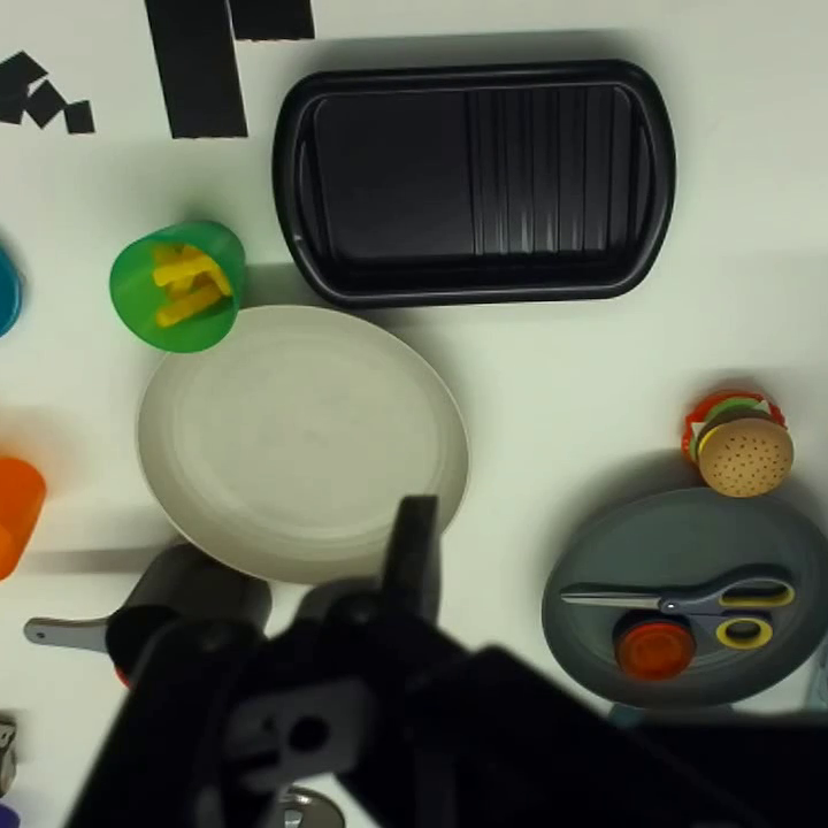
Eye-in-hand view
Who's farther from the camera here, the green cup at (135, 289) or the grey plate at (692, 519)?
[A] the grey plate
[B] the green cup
A
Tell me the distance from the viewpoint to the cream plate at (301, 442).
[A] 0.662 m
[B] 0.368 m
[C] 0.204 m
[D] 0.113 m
A
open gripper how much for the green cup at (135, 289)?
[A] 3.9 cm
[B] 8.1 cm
B
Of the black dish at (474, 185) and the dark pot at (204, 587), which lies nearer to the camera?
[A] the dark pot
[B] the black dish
B
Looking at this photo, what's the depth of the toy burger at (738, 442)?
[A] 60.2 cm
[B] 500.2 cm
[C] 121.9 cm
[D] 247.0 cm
A
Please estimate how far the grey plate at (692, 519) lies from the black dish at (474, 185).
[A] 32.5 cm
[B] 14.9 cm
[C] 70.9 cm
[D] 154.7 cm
A
